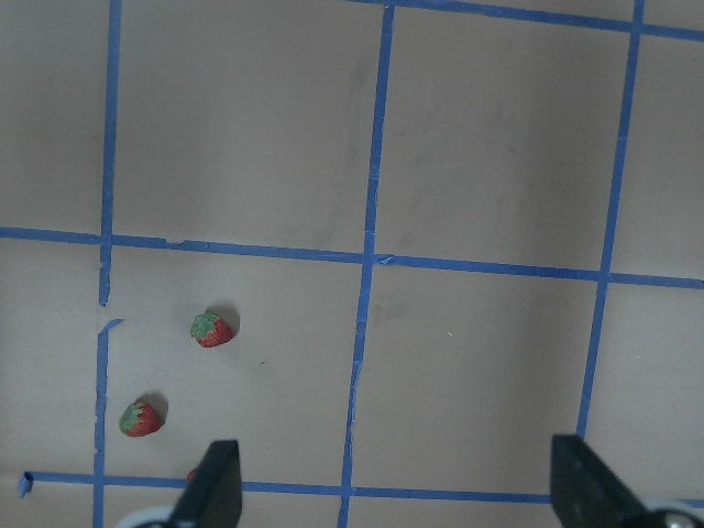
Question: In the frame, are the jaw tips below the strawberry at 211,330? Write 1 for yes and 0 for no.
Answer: 1

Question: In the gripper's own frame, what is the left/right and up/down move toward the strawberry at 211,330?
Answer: left by 5.6in, down by 1.3in

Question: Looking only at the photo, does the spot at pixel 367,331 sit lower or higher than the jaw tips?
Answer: higher

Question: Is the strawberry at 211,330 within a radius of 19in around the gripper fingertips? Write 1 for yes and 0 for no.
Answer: 1

